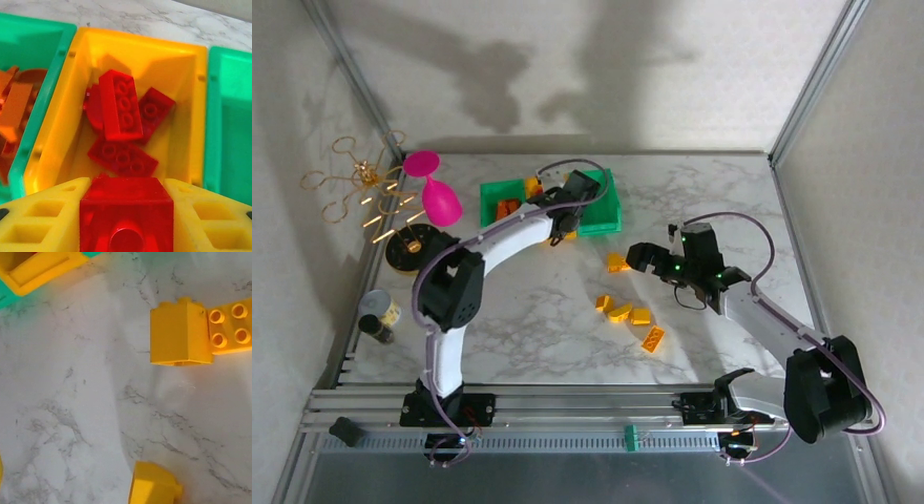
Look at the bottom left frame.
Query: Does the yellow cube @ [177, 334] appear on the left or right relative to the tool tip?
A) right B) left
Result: A) right
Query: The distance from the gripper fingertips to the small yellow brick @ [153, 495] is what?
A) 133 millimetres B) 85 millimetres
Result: A) 133 millimetres
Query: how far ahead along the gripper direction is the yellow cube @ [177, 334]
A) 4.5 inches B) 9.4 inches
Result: A) 4.5 inches
